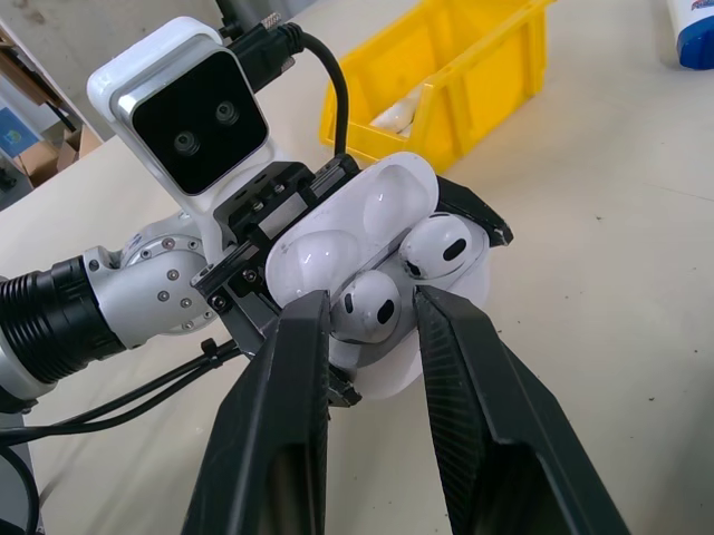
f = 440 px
Report the point-to-point distance between point 417,245 and point 41,464. In inches, please. Number only.
14.3
Tell me the distance from the viewpoint to point 364,221. In inches, please. Number only.
4.9
What depth would a depth sensor at the camera report for point 190,165, in inches? Number only.
6.4
Depth to point 417,245, please. In inches, please. Number only.
4.8
